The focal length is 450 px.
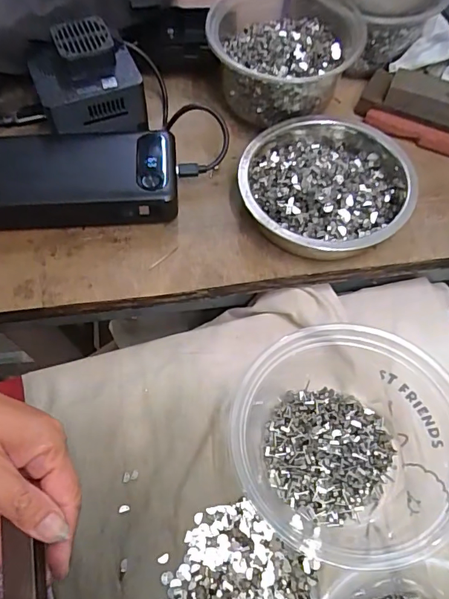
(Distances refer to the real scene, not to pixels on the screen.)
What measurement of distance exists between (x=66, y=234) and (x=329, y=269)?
195 millimetres

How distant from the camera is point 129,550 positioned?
0.806ft

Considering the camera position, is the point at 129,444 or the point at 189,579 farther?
the point at 129,444

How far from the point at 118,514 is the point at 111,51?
1.095 ft

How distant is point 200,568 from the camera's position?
0.241 m

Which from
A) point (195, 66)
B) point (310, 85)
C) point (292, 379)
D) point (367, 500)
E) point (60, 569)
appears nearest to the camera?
point (60, 569)

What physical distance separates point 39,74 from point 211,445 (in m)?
0.303

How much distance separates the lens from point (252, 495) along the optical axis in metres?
0.267

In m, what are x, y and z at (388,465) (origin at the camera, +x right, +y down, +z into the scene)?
(0.107, 0.111, 0.285)

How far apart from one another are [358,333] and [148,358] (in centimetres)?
14.5

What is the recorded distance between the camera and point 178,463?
27.6cm

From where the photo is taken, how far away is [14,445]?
222 mm

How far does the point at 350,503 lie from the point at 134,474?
139 mm

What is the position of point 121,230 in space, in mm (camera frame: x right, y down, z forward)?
(-78, -47, 346)

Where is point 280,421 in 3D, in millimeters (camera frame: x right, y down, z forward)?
(36, 84, 292)

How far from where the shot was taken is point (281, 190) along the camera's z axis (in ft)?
1.100

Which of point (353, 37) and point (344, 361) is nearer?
point (344, 361)

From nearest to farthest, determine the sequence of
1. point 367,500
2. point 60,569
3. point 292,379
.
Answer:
point 60,569 → point 367,500 → point 292,379

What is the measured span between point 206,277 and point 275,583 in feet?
0.663

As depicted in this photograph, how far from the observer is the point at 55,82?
0.362 meters

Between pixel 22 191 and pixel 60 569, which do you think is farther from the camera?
pixel 22 191

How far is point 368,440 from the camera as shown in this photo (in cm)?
29.0

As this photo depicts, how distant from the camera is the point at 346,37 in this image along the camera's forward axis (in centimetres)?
39.2
